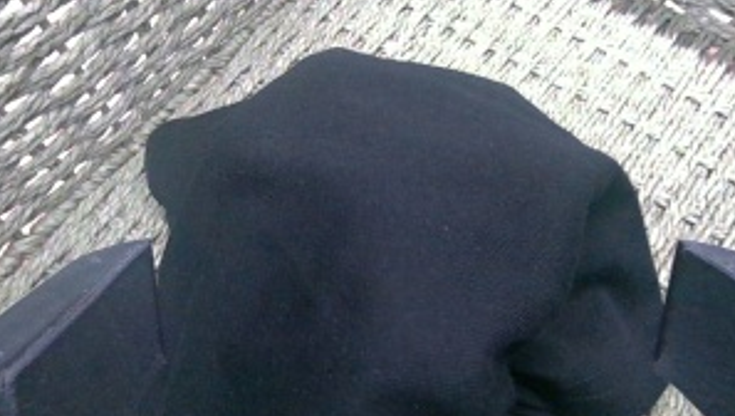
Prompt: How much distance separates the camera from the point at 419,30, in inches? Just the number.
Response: 9.0

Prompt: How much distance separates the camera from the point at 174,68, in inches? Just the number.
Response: 7.9

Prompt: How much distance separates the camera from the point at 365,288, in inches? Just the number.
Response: 3.7

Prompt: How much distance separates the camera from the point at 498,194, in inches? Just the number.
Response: 4.5

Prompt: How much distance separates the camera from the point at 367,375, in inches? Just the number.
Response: 3.3

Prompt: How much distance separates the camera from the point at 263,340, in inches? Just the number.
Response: 3.9

